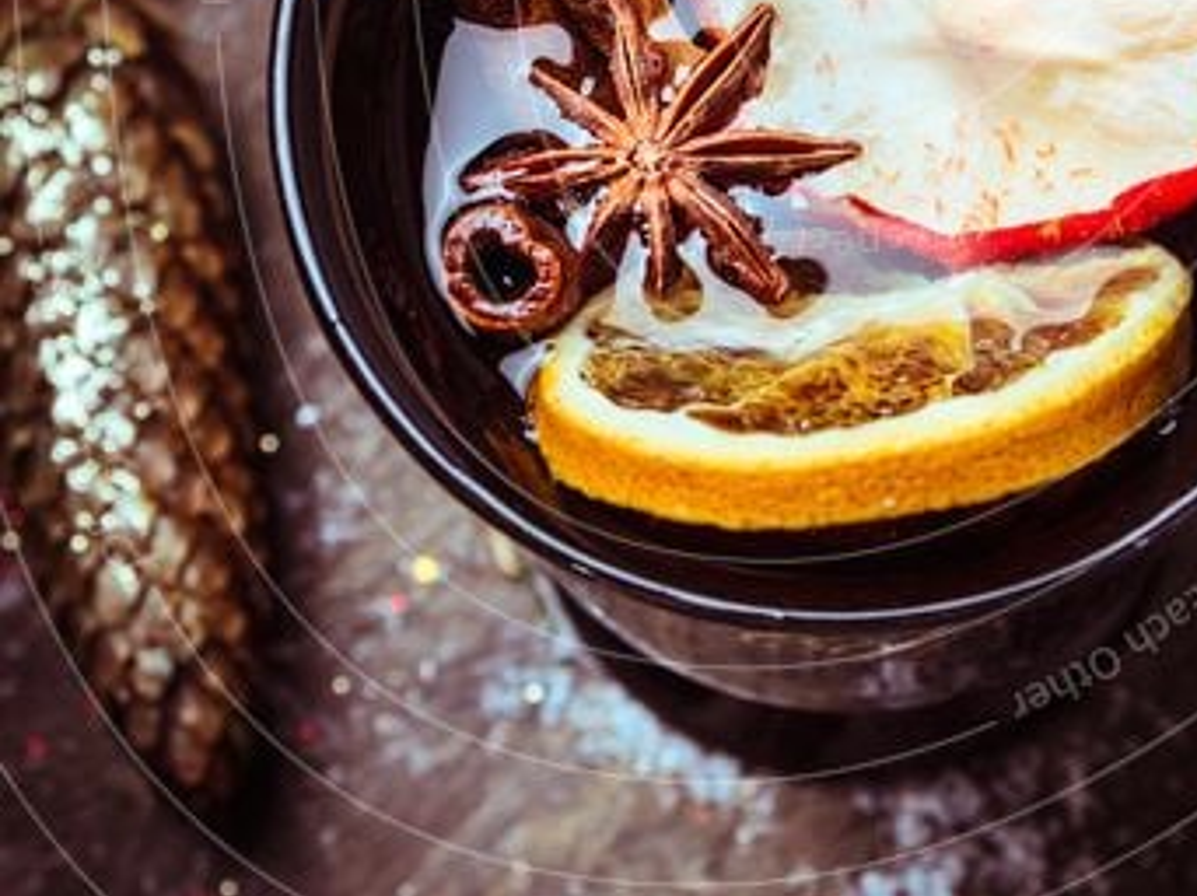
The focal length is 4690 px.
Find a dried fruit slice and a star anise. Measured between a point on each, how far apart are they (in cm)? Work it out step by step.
Dried fruit slice: pixel (869, 393), depth ≈ 36.8 cm
Star anise: pixel (666, 152), depth ≈ 37.7 cm
Offset across the image ≈ 2.5 cm
Depth offset = 37.7 - 36.8 = 0.9 cm
Straight-line distance = √(offset across the image² + depth offset²) = √(2.5² + 0.9²) = 2.7 cm
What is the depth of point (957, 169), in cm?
38.0
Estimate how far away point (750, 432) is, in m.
0.362
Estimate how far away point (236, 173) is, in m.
0.419
